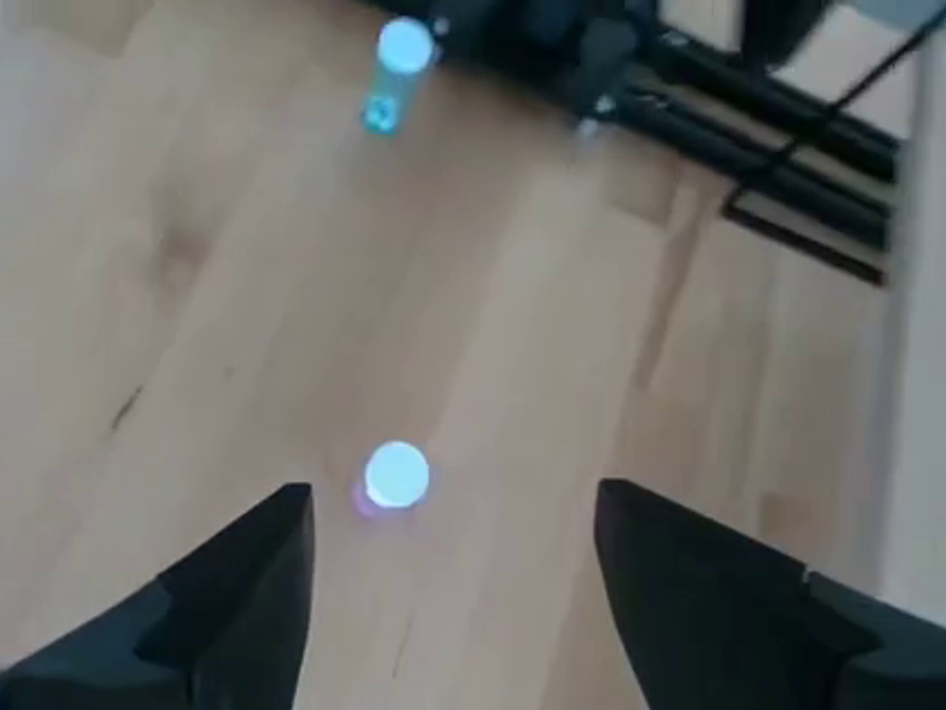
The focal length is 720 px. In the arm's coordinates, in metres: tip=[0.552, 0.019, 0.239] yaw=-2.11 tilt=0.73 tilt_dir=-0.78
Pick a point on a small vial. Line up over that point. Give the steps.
Small vial: at (404, 41)
Spot straight below the gripper: (303, 605)
Offset right in the picture ≈ 0.032 m
Offset up in the picture ≈ 0.271 m
Picture right, in the arm's axes = (cos(yaw), sin(yaw)) = (cos(-2.11), sin(-2.11)) = (-0.513, -0.858)
Picture up, in the arm's axes = (-sin(yaw), cos(yaw)) = (0.858, -0.513)
Move = offset right × picture right + offset up × picture up = 0.032 × (-0.513, -0.858) + 0.271 × (0.858, -0.513) = (0.216, -0.166) m
New position = tip + move = (0.552, 0.019) + (0.216, -0.166) = (0.768, -0.147) m
Length of the move = √(0.216² + (-0.166)²) = 0.272 m
Lined up before the move (within 0.02 m)? 0.272 ≥ 0.02, so no
